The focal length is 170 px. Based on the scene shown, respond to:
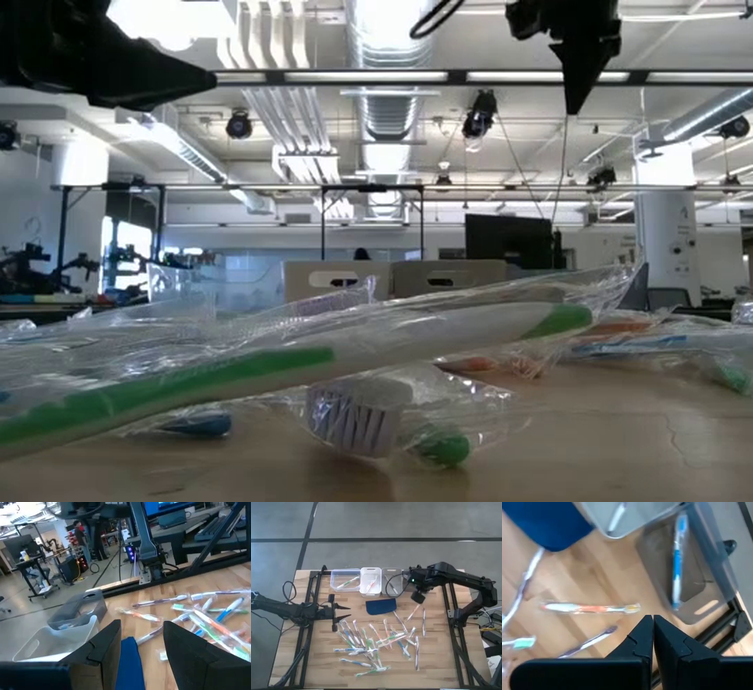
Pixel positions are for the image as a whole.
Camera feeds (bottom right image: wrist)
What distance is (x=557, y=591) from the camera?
32.4cm

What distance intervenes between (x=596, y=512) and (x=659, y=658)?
1.006ft

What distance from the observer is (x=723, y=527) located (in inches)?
53.43

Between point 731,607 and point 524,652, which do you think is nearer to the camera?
point 524,652

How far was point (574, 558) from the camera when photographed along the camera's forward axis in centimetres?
32.4

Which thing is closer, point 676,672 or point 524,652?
point 676,672

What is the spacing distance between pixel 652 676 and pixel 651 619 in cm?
32.9

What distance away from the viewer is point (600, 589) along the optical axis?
0.341m

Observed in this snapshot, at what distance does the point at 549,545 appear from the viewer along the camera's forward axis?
1.008 feet

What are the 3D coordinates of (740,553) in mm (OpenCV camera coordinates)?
(994, -376, 1420)

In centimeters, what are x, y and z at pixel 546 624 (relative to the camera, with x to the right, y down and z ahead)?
(-14.9, 5.2, 32.5)

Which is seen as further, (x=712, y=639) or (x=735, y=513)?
(x=735, y=513)

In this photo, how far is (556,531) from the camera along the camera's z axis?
0.308 metres

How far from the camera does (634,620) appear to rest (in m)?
0.364

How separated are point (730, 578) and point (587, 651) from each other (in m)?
0.326

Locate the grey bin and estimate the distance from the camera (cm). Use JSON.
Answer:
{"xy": [707, 564], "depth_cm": 37.8}

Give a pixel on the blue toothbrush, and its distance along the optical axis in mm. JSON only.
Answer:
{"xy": [678, 559], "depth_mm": 344}

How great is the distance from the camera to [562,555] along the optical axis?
1.045 feet

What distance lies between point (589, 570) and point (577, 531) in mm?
73
